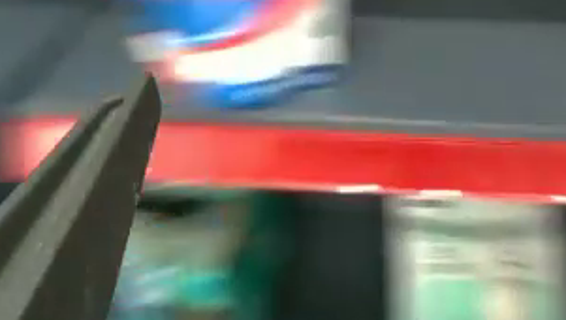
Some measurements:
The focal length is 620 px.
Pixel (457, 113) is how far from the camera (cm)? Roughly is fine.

38 cm

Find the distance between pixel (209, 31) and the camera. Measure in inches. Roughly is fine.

15 in

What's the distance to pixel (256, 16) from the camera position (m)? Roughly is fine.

0.38 m

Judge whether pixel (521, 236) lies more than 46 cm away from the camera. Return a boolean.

true

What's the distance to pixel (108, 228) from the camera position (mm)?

112 mm

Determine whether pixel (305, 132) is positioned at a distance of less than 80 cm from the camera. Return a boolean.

true

